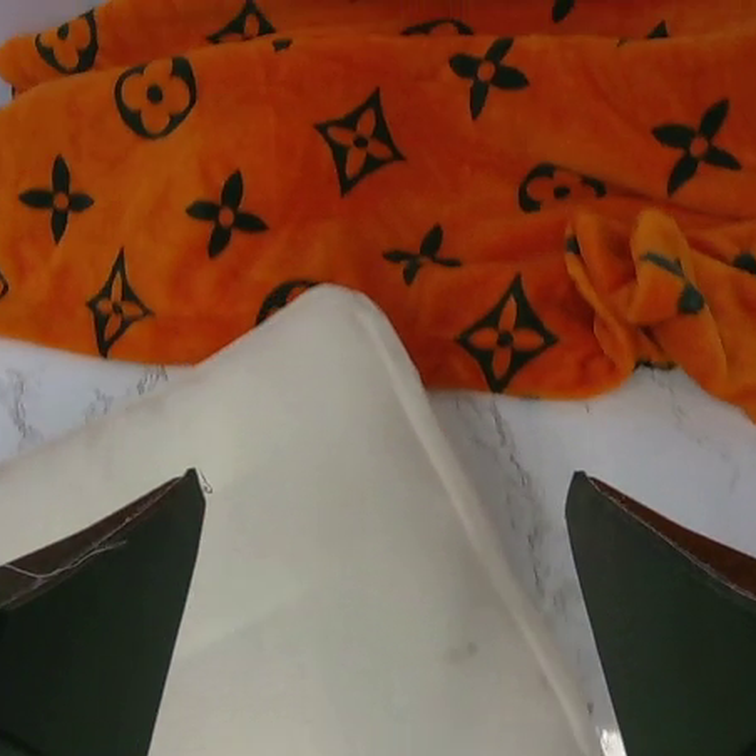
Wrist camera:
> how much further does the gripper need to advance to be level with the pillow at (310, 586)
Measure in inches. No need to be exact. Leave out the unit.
2
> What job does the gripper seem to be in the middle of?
It may be handling or arranging soft household fabrics, though the exact task isn't clear.
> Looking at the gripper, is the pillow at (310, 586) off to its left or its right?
left
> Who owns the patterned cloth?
I can't tell from the photo who owns it.
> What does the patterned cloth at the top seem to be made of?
It seems to be made of a soft, plush fabric, like velvet or fleece.
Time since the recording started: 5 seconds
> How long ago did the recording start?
5 seconds ago
